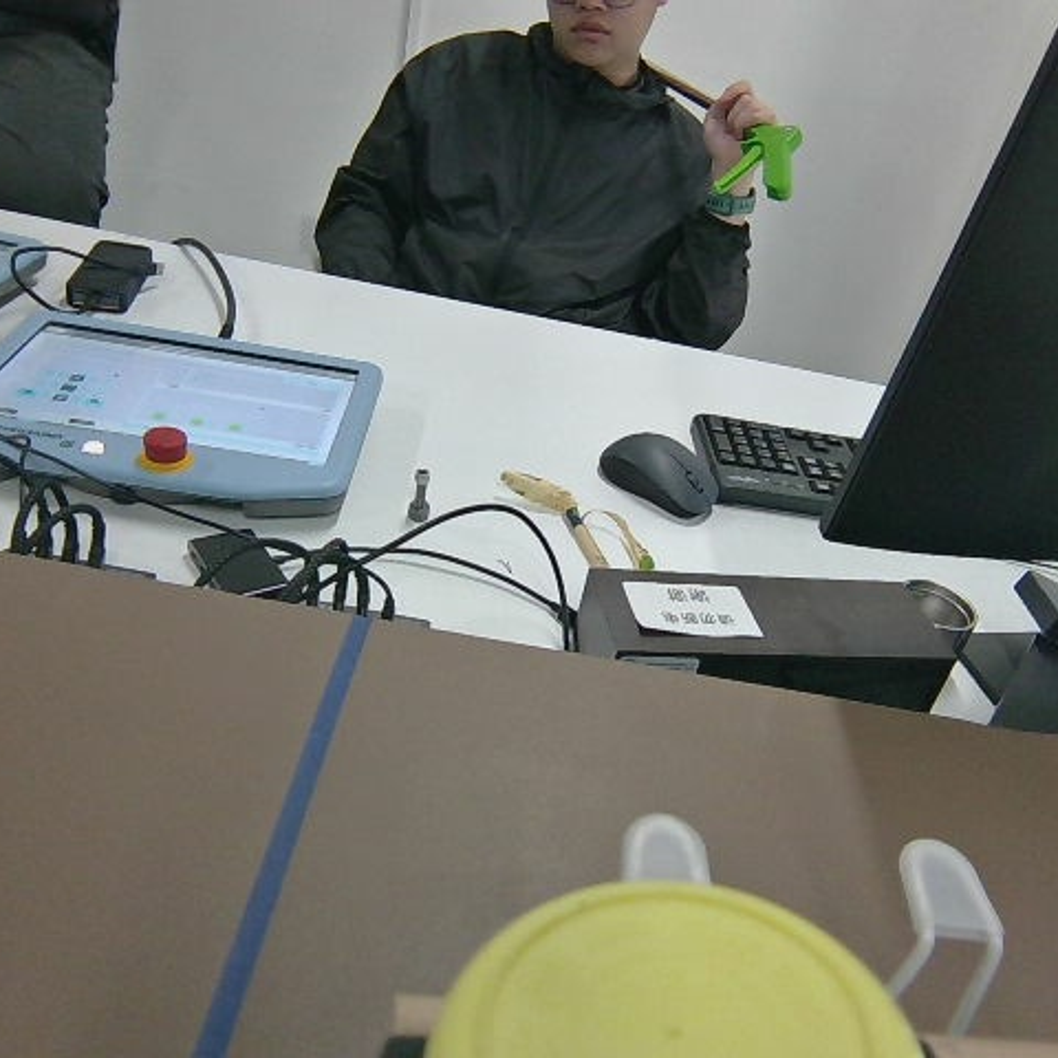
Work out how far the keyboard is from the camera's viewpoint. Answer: 916 mm.
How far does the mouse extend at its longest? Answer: 99 mm.
